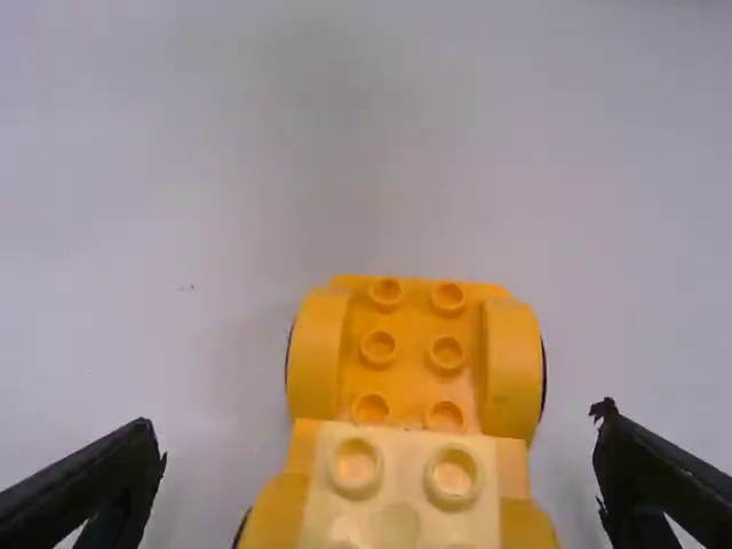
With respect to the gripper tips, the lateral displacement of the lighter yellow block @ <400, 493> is 0.004m right.
